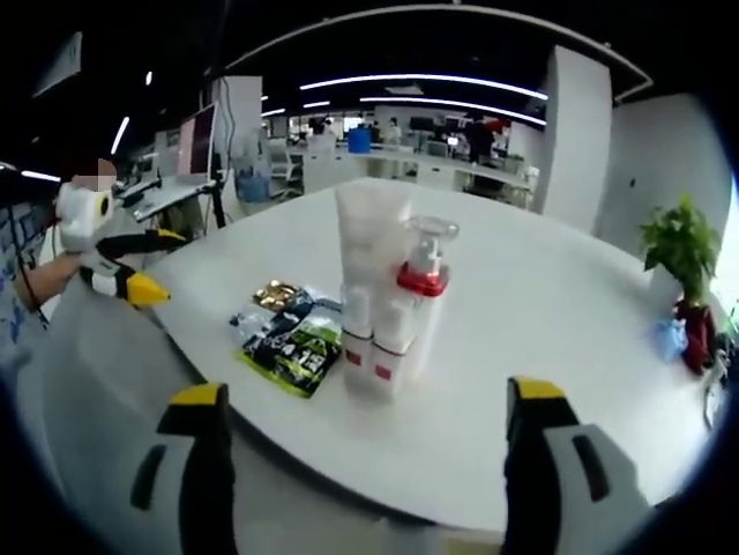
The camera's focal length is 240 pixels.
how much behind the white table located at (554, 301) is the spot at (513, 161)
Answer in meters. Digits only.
2.592
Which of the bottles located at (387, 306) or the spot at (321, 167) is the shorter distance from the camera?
bottles located at (387, 306)
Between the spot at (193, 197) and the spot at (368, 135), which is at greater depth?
spot at (368, 135)
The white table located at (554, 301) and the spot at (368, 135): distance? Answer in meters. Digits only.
3.046
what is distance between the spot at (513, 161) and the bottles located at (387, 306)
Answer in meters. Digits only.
3.998
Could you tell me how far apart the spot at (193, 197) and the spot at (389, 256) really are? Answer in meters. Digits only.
0.638
